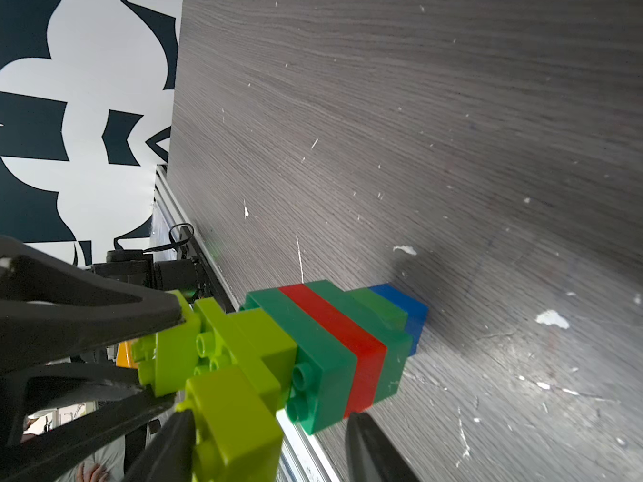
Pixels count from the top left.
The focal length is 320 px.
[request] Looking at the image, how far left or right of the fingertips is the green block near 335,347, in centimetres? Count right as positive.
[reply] 2.4
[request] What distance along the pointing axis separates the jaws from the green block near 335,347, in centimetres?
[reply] 4.4
